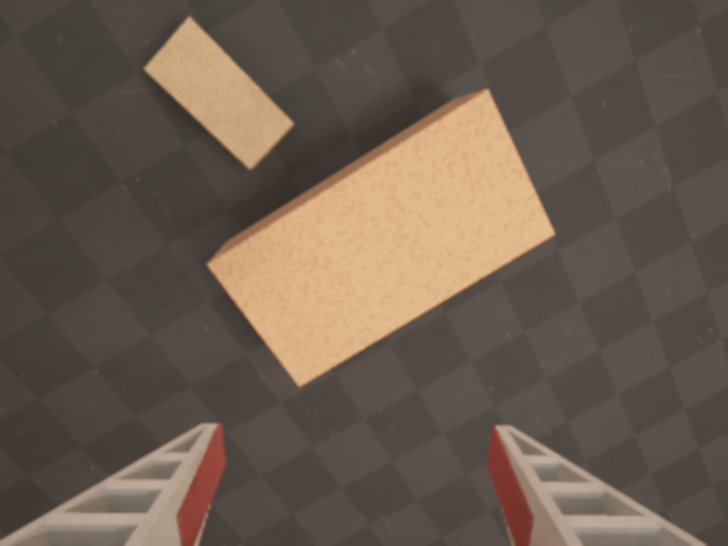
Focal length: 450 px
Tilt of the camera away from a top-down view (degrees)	17
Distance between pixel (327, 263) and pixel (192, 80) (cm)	12.7
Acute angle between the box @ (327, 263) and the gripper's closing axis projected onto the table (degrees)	32
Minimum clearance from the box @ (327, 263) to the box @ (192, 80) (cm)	3.0
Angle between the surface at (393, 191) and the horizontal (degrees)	0
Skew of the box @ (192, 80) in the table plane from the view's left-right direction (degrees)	46
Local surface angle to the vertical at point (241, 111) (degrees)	90
